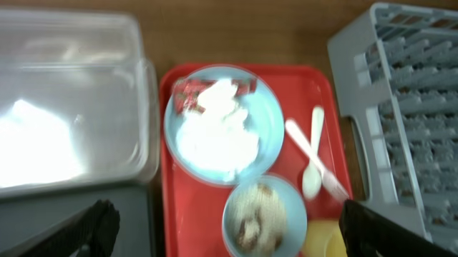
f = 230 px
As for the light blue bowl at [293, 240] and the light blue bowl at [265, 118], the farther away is the light blue bowl at [265, 118].
